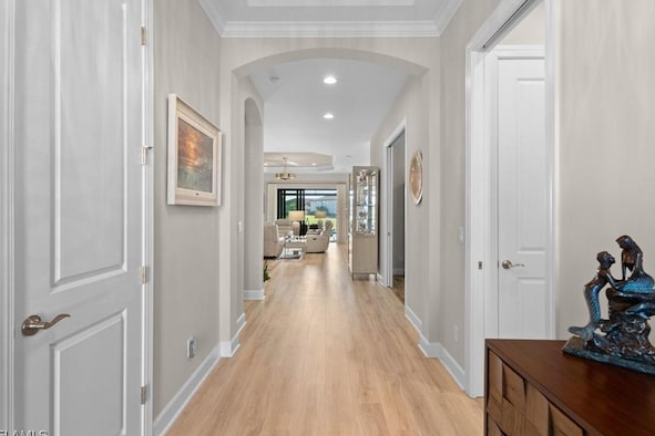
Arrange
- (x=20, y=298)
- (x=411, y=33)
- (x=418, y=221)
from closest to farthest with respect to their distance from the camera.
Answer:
(x=20, y=298)
(x=411, y=33)
(x=418, y=221)

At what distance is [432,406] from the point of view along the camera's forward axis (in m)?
2.36

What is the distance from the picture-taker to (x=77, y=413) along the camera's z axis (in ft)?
4.41

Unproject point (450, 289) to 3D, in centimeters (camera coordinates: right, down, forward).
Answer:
(98, 57, 287)

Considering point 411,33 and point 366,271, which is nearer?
point 411,33

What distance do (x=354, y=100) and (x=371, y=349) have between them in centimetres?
345

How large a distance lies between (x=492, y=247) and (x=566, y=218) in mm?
970

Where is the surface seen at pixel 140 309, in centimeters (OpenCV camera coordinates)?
(-93, 45, 179)

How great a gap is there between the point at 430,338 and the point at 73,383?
2628mm

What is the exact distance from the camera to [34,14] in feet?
3.69

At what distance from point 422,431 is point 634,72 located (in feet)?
6.54

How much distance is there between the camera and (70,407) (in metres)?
1.31

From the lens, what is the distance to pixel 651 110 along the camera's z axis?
3.67 ft

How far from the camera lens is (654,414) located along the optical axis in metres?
0.75

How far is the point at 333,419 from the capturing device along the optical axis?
2.19 metres

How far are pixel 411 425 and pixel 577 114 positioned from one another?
6.10ft

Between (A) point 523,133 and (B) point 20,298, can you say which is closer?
(B) point 20,298

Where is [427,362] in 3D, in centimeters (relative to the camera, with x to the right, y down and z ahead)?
(83, 121, 303)

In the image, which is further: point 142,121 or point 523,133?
point 523,133

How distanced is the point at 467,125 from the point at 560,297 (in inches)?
53.4

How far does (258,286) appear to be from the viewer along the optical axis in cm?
512

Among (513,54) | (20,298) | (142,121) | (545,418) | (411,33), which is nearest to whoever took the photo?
(545,418)

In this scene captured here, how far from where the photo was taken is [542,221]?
2.46m
